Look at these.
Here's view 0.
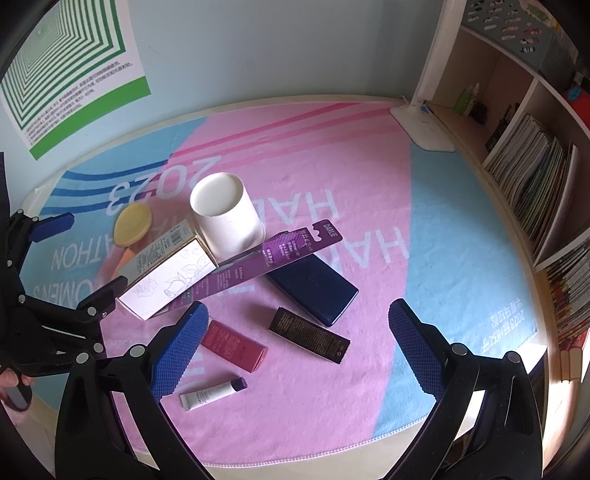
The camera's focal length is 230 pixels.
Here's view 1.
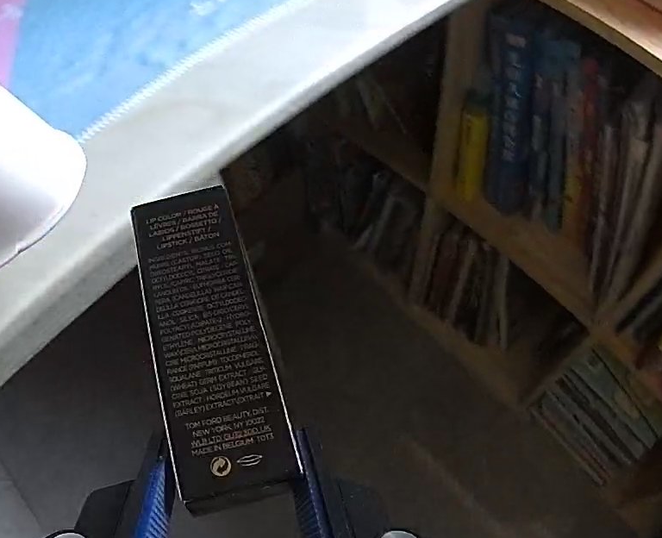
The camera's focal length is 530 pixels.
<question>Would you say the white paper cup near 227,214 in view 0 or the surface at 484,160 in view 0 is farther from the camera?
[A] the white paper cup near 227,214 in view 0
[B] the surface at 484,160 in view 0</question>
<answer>B</answer>
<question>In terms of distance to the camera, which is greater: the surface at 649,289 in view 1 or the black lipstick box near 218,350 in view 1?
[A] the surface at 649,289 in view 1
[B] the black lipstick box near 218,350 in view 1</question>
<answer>A</answer>
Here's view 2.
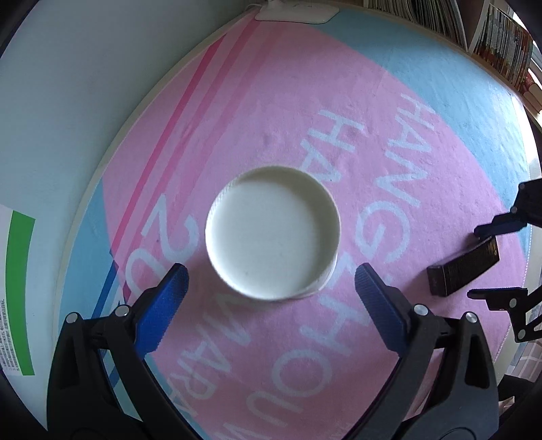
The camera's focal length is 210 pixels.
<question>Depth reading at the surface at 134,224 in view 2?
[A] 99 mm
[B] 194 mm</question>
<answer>B</answer>
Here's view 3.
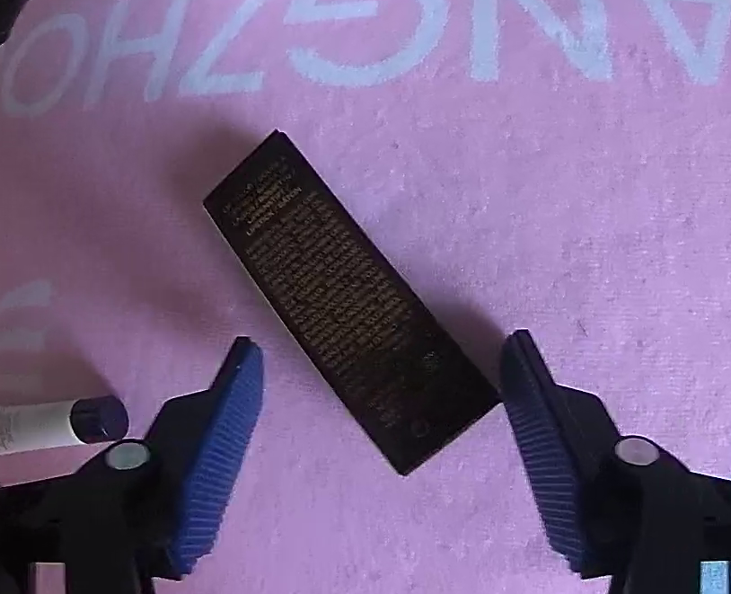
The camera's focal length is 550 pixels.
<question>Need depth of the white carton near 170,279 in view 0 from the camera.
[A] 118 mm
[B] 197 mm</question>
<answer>B</answer>
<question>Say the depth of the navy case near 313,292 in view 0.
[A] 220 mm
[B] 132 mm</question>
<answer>A</answer>
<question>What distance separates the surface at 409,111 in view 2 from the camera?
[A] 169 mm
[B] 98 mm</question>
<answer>A</answer>
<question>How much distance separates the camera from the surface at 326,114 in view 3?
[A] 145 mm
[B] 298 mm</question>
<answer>A</answer>
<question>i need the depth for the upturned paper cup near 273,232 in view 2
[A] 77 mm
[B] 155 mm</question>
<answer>A</answer>
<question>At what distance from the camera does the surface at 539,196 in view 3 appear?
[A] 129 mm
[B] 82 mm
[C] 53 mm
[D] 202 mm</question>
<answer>A</answer>
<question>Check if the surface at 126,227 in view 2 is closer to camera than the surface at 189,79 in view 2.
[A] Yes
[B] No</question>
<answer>A</answer>
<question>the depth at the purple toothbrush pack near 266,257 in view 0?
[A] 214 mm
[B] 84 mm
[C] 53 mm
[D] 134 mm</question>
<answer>A</answer>
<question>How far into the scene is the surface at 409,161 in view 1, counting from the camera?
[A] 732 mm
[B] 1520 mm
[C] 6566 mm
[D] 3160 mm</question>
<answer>A</answer>
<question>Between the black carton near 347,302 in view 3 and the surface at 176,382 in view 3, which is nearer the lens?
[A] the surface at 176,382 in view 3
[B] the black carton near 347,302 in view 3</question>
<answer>B</answer>
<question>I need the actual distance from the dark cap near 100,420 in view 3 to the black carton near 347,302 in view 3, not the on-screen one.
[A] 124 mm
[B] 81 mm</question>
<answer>B</answer>
